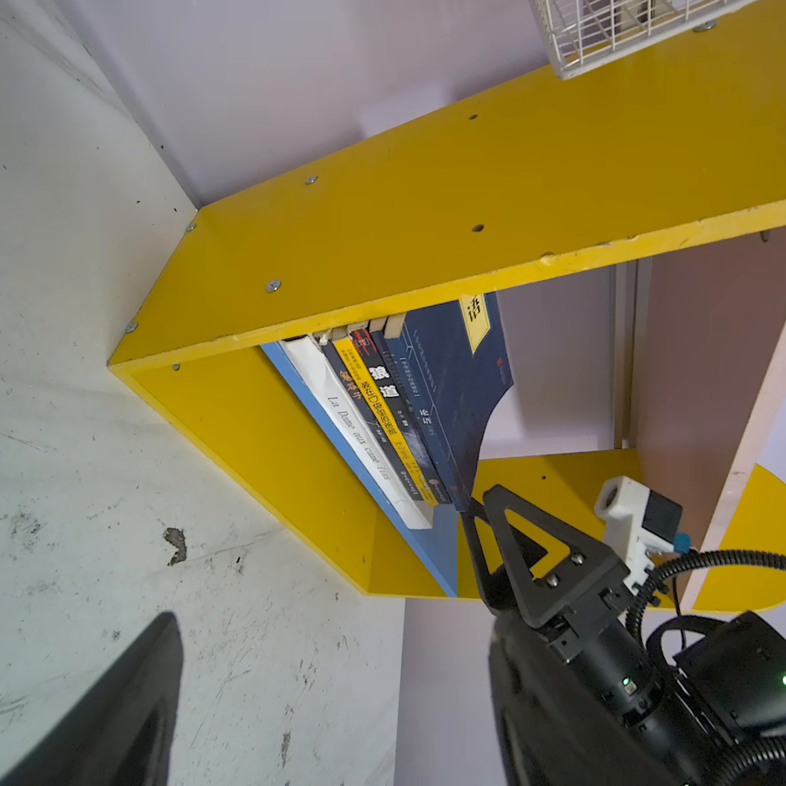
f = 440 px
Query: With x increasing to the right across the image, is the x-coordinate of the white book at pixel x=302, y=350 less than that of the navy book at pixel x=442, y=342?
Result: yes
Query: If the image were wrongly displayed as its mirror image, which way would one look from the yellow label at pixel x=473, y=318 to find the yellow book at pixel x=346, y=348, right or left?
Result: right
